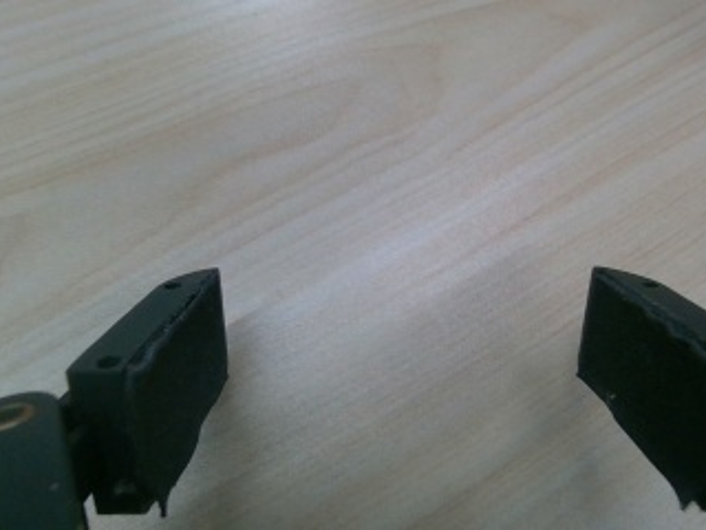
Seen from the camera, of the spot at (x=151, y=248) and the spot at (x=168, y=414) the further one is the spot at (x=151, y=248).
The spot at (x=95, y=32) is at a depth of 15 centimetres.
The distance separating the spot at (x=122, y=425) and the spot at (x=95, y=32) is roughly 14 centimetres.
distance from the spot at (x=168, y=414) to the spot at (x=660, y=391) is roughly 8 centimetres
